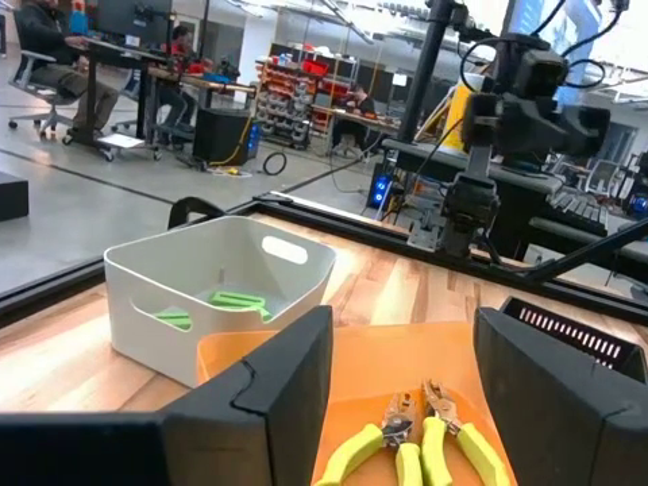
Point (184, 142) has a depth from the camera of 14.0 feet.
For point (37, 209) versus point (141, 31), closer to the camera is point (37, 209).
The distance from the camera to point (294, 101) comes out to 14.4 feet.
Looking through the camera, point (101, 223) is about 8.8 feet away.
